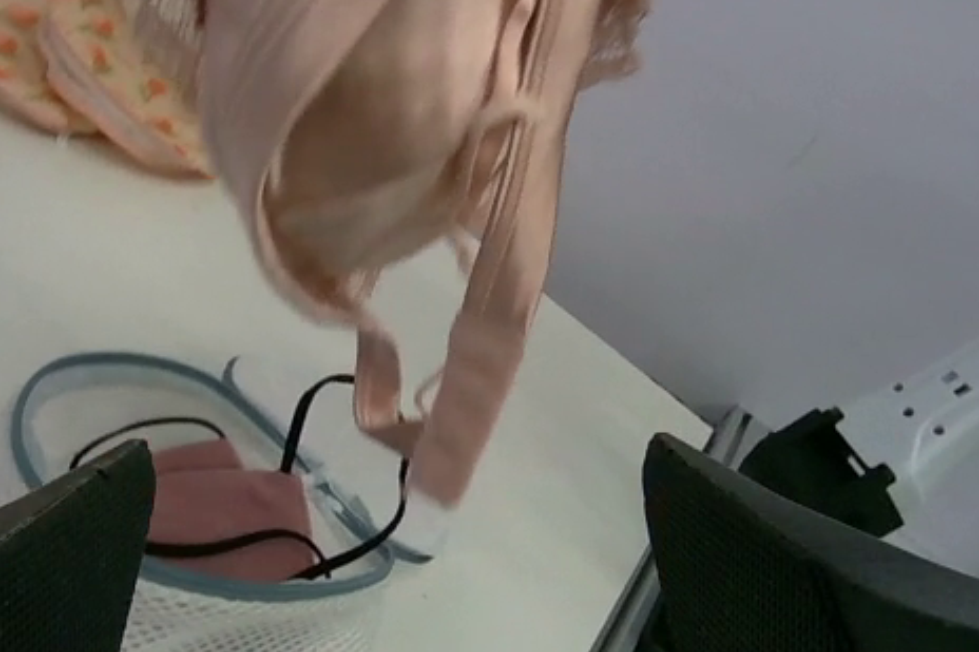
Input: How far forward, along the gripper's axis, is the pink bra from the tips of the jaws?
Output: For the fingertips to be even with the pink bra, the arm must advance 8.4 cm.
